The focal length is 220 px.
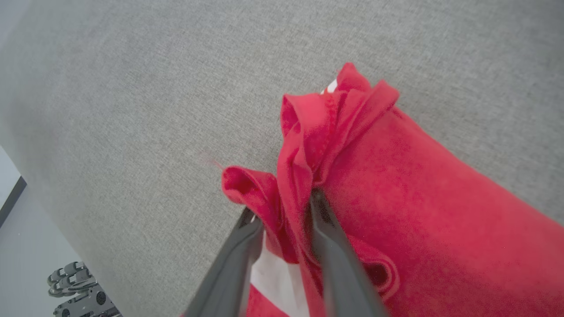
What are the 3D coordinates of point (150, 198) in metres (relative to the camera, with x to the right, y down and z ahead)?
(-0.096, 0.029, 0.158)

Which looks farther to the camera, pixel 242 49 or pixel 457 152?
pixel 242 49

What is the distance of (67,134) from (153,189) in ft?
0.399

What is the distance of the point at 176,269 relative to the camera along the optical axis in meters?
0.146

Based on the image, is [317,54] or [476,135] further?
[317,54]

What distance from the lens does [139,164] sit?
0.165 m

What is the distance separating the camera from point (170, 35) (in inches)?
7.23

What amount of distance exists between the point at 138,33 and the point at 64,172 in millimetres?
145

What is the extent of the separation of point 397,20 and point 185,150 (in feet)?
0.551

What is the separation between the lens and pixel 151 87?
17.5cm

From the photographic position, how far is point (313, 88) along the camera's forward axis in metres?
0.141

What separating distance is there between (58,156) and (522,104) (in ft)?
1.163

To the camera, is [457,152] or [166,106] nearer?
[457,152]

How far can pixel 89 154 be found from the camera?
0.183 meters

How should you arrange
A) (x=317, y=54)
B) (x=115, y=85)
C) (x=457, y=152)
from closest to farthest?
(x=457, y=152) < (x=317, y=54) < (x=115, y=85)

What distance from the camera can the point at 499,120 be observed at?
0.114 m

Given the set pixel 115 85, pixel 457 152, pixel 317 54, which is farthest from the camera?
pixel 115 85

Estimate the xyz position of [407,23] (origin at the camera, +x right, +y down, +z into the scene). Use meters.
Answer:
(0.081, -0.088, 0.139)

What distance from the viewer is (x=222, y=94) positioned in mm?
156

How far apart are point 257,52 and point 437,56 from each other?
116 millimetres

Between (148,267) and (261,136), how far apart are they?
0.408ft

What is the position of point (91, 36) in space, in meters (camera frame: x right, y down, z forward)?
(-0.195, -0.125, 0.214)

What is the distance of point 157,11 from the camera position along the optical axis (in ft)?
0.644
